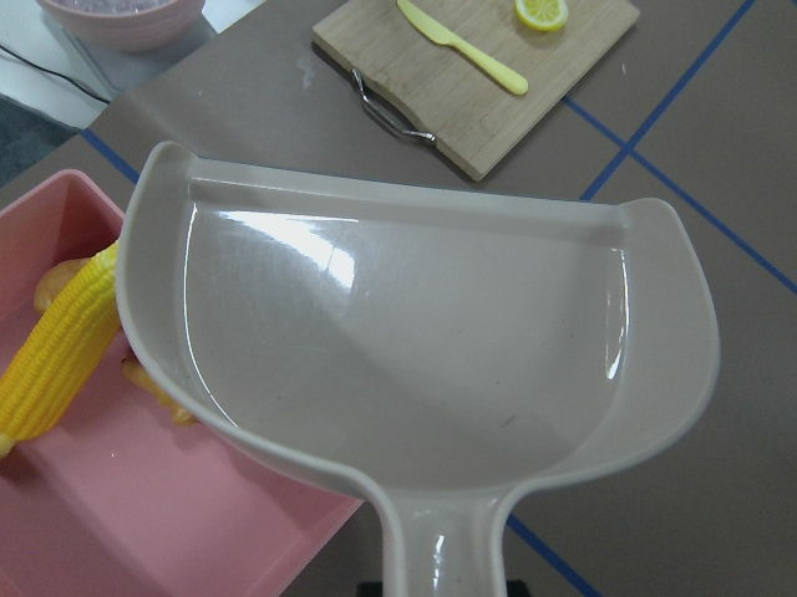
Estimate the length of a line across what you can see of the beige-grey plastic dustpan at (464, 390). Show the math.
Physical span ≈ 17.5 cm
Opposite edges: (137, 353), (695, 417)
Apparent span = √((695 - 137)² + (417 - 353)²) = 562 px
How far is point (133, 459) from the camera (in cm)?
46.0
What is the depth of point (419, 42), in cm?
63.1
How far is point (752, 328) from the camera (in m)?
0.605
